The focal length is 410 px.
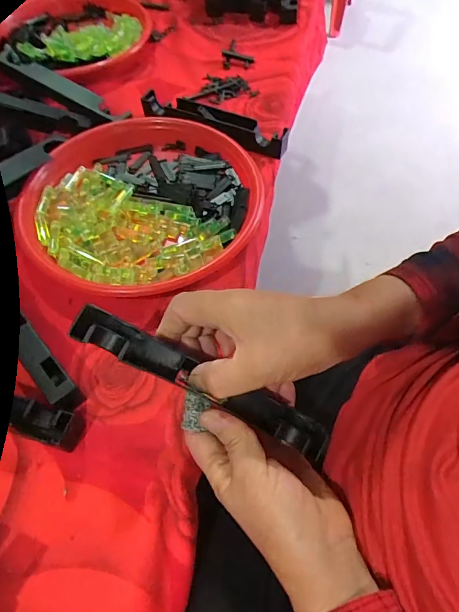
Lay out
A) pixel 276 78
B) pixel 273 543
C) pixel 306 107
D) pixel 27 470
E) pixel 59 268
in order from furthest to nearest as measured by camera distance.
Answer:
pixel 306 107, pixel 276 78, pixel 59 268, pixel 27 470, pixel 273 543

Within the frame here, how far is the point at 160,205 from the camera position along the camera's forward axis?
0.45 m

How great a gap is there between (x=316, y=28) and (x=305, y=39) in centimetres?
13.5

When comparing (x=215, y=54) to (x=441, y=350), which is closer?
(x=441, y=350)

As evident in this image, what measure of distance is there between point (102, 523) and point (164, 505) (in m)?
0.05

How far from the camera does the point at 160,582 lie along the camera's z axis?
30.3 centimetres

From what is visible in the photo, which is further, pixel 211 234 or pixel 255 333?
pixel 211 234

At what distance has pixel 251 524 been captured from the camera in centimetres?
26.5

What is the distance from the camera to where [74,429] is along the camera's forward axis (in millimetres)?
337

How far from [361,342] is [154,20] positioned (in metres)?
0.65

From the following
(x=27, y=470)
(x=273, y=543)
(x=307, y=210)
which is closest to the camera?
(x=273, y=543)

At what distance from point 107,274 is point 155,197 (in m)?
0.11

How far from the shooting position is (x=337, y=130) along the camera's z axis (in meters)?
1.45

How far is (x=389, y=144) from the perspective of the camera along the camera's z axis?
1.61m

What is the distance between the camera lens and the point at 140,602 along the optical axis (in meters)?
0.29

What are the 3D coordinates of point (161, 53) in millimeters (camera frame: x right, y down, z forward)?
(-100, -371, 609)

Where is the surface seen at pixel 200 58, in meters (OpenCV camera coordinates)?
(-0.044, -0.369, 0.618)

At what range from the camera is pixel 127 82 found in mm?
586

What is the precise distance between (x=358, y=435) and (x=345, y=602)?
115 millimetres

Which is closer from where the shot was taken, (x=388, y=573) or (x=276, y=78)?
(x=388, y=573)

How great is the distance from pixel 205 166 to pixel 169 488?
34.3cm

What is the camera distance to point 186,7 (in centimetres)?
69.0

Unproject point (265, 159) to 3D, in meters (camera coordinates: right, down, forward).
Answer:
(0.044, -0.176, 0.498)
